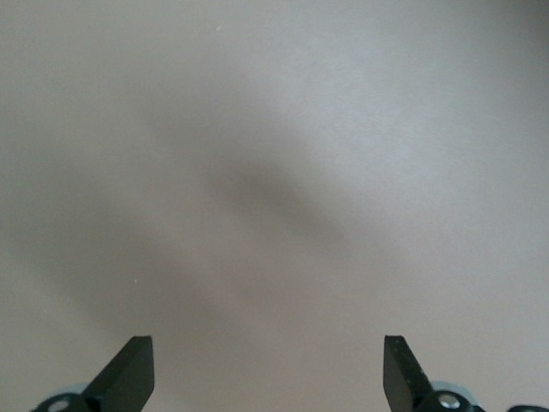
the surface at <166, 6> depth value: 38.3 cm.
the surface at <455, 387> depth estimate: 42.3 cm.
Euclidean distance the surface at <455, 387> to the surface at <166, 6>: 50.3 cm.
the surface at <542, 38> observed depth: 34.6 cm.
distance camera to the surface at <251, 120>: 39.4 cm.
camera depth of the surface at <468, 12>: 35.0 cm.
estimated depth of the surface at <298, 43>: 37.4 cm.
